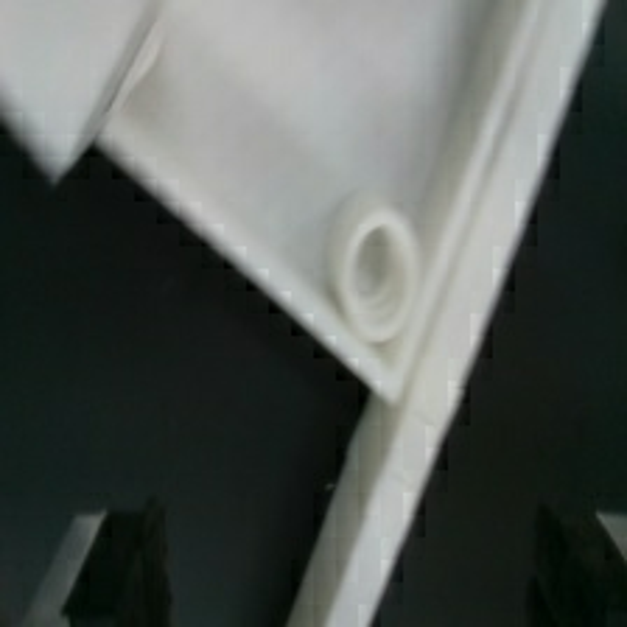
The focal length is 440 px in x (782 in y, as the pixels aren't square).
[request] State how much farther from the camera the point at column 130, row 163 is than the point at column 116, row 34.
Options: 4.1 centimeters | 8.5 centimeters | 12.3 centimeters | 5.9 centimeters
[reply] 8.5 centimeters
[request] State how much farther from the camera the point at column 337, row 460 is than the point at column 468, row 166.
Options: 34.3 centimeters | 8.5 centimeters | 17.1 centimeters | 4.2 centimeters
[reply] 4.2 centimeters
[request] For this image, determine the depth of the point at column 298, row 160.
Options: 19.4 centimeters | 8.9 centimeters
[reply] 19.4 centimeters
[request] The point at column 54, row 421 — depth?
Options: 19.5 centimeters | 54.8 centimeters | 38.8 centimeters | 27.5 centimeters
[reply] 19.5 centimeters
[request] What's the depth of the point at column 429, row 141 in this frame?
Options: 20.5 centimeters | 7.9 centimeters | 12.7 centimeters
[reply] 20.5 centimeters
[request] what's the real distance the point at column 298, row 160 to the point at column 54, row 421
Options: 23.9 centimeters | 12.5 centimeters
[reply] 12.5 centimeters
[request] What's the as-the-crow-flies distance from the point at column 130, row 163 to the point at column 116, row 34?
Options: 5.4 centimeters | 9.2 centimeters | 1.9 centimeters | 3.2 centimeters
[reply] 9.2 centimeters
